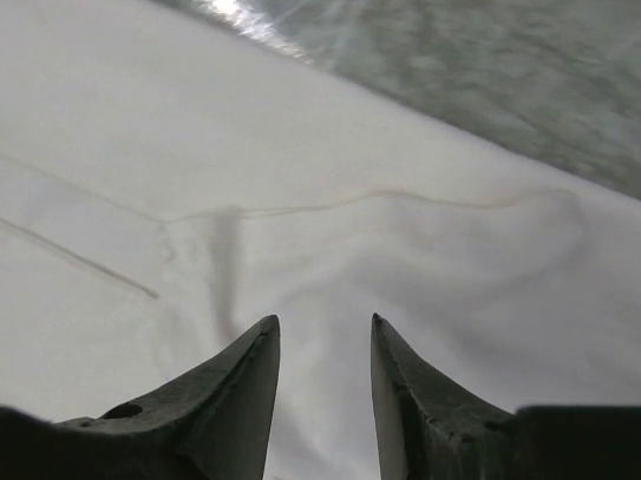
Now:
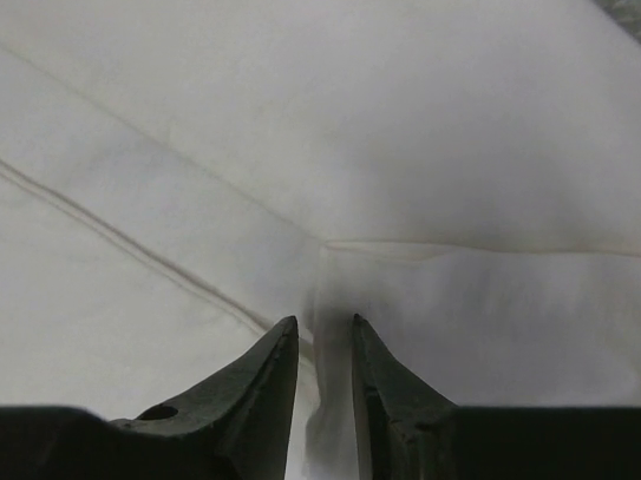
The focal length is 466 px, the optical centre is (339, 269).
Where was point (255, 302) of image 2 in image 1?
[150, 282]
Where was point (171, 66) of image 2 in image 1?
[74, 142]
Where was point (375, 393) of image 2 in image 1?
on the gripper
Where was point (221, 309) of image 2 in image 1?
[130, 291]
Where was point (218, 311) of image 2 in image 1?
[129, 293]
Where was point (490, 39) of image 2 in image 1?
[230, 82]
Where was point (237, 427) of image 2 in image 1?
on the gripper
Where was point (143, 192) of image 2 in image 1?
[73, 220]
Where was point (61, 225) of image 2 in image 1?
[33, 252]
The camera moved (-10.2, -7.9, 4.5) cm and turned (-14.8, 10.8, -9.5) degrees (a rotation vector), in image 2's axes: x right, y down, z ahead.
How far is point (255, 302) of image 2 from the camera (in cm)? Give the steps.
In image 1: (150, 282)
Lens distortion: small
With the camera's turn undone = (150, 282) rotated by (14.8, -10.8, 9.5) degrees = (39, 110)
Parallax in x = 39 − 255 = -216 px
Pixels from centre = 39 − 339 = -300 px
Depth = (focal length × move right − pixels from centre × move ahead) / parallax = (466 × (-10.2) − (-300) × 4.5) / (-216) = (-4753.2 − (-1350)) / (-216) = -3403.2 / (-216) = 15.8 cm
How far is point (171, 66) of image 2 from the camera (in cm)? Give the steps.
In image 1: (74, 142)
Lens distortion: small
With the camera's turn undone = (74, 142) rotated by (14.8, -10.8, 9.5) degrees = (-64, -99)
Parallax in x = -64 − 171 = -235 px
Pixels from centre = -64 − 339 = -403 px
Depth = (focal length × move right − pixels from centre × move ahead) / parallax = (466 × (-10.2) − (-403) × 4.5) / (-235) = (-4753.2 − (-1813.5)) / (-235) = -2939.7 / (-235) = 12.5 cm
